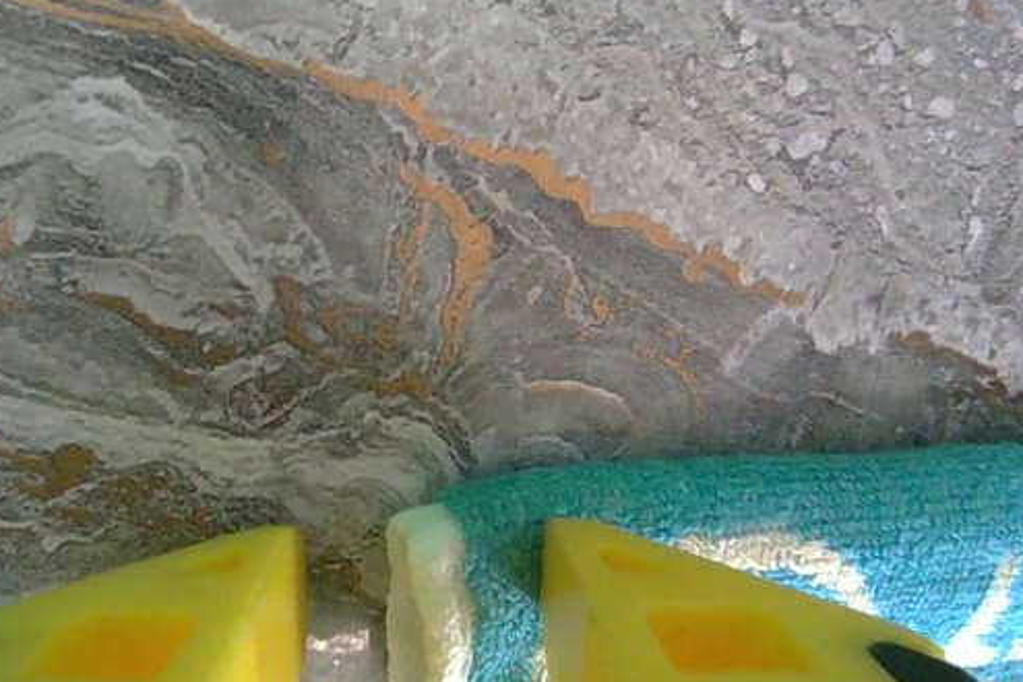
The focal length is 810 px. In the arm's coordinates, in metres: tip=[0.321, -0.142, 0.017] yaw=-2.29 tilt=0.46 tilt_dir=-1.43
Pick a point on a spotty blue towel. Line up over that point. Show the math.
Spotty blue towel: at (939, 538)
Going straight down, the gripper lands at: (420, 564)
Offset right in the image ≈ 0.069 m
Offset up in the image ≈ -0.003 m
Image right, in the arm's axes = (cos(yaw), sin(yaw)) = (cos(-2.29), sin(-2.29)) = (-0.659, -0.752)
Image up, in the arm's axes = (-sin(yaw), cos(yaw)) = (0.752, -0.659)
Move = offset right × image right + offset up × image up = 0.069 × (-0.659, -0.752) + (-0.003) × (0.752, -0.659) = (-0.048, -0.050) m
Goal = tip + move = (0.321, -0.142) + (-0.048, -0.050) = (0.273, -0.192) m
Distance to move = √((-0.048)² + (-0.050)²) = 0.069 m
Lined up already (within 0.02 m)? 0.069 ≥ 0.02, so no
